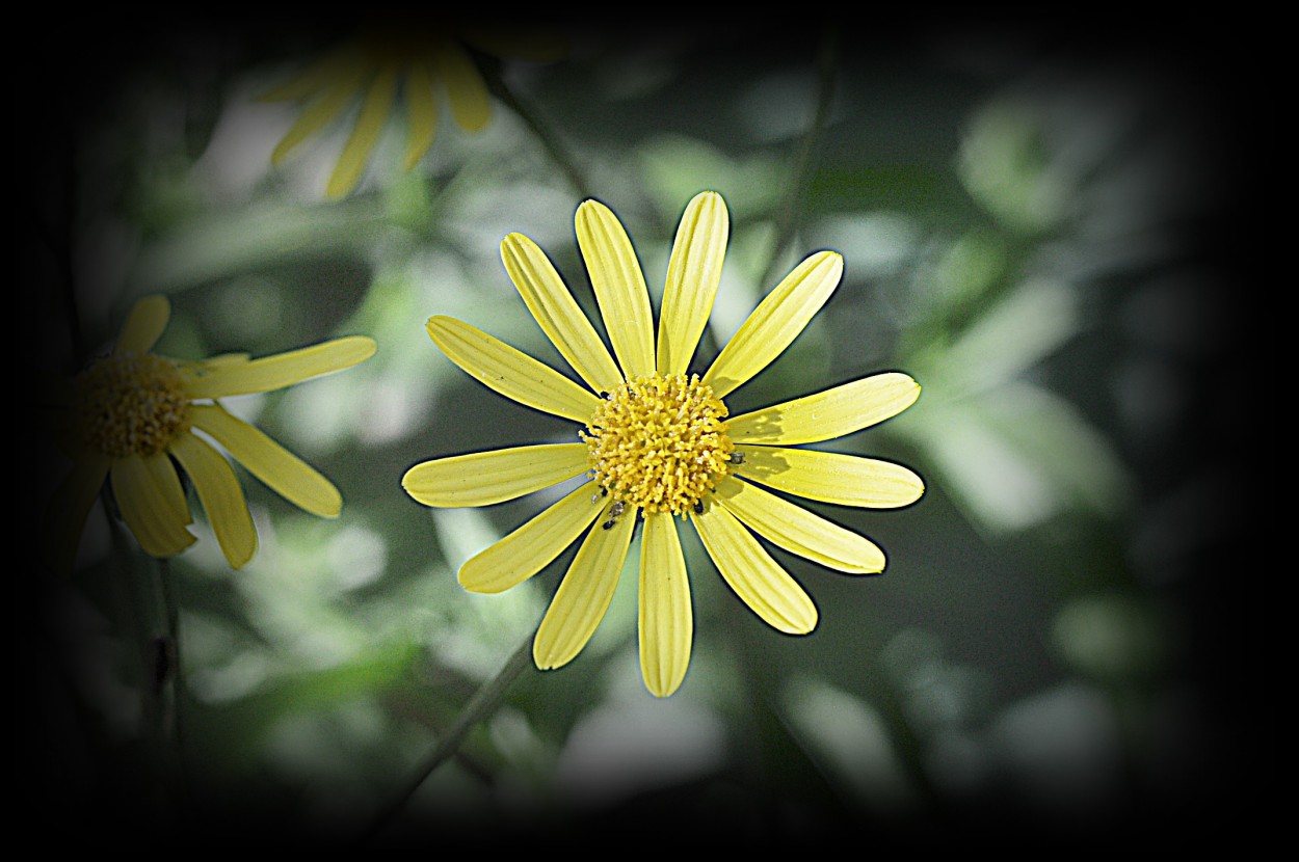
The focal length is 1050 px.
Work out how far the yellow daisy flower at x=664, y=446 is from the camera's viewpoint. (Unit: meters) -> Roughly 0.091m from the viewpoint.
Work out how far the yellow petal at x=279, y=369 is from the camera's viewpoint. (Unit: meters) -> Roughly 0.098m from the viewpoint.
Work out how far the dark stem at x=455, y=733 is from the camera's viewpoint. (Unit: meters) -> Roughly 0.093m from the viewpoint.
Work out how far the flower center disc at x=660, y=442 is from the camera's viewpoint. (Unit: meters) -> Roughly 0.091m from the viewpoint.
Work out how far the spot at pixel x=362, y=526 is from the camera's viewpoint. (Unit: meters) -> Roughly 0.098m from the viewpoint.
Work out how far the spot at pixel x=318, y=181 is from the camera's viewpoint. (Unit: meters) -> Roughly 0.103m from the viewpoint.
